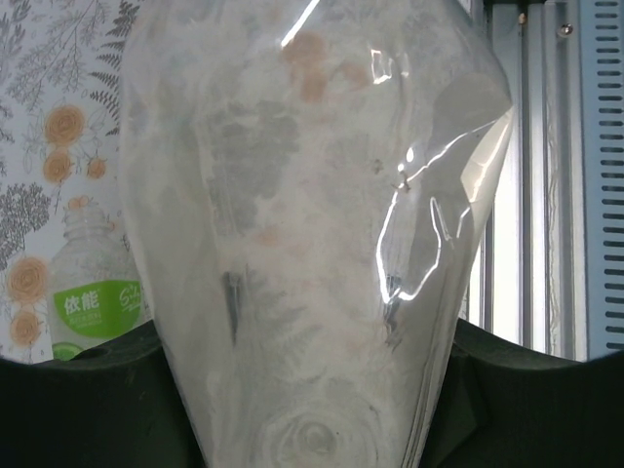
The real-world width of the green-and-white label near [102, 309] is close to 0.038 m.
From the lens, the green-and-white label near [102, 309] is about 0.271 m away.
